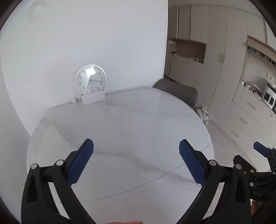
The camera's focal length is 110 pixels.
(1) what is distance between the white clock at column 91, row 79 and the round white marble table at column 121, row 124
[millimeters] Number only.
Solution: 456
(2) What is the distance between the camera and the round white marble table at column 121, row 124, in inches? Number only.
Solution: 25.2
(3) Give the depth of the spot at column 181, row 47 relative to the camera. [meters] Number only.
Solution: 2.097
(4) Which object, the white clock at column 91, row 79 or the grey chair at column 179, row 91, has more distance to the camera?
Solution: grey chair
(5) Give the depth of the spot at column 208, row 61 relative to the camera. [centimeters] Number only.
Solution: 142.4
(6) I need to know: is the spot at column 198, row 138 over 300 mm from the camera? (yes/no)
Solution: Yes
